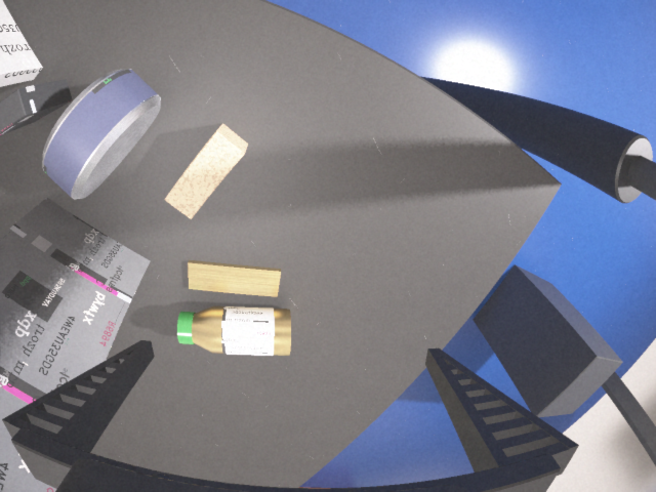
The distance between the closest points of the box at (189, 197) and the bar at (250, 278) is 5.4 cm.
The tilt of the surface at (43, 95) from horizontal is 90 deg.
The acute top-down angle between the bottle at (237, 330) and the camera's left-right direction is 8 deg.
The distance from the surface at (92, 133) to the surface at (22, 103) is 7.3 cm.
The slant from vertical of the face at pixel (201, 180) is 90 deg.
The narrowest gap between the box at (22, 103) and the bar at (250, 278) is 16.7 cm.
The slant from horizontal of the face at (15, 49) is 90 deg.
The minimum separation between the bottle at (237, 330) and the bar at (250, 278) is 1.1 cm.
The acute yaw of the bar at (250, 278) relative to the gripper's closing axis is 10 deg.
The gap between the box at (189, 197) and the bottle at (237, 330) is 9.3 cm.
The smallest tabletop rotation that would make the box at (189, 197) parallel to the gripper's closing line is 47 deg.
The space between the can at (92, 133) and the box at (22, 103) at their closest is 3.2 cm.
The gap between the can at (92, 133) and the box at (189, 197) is 4.0 cm.
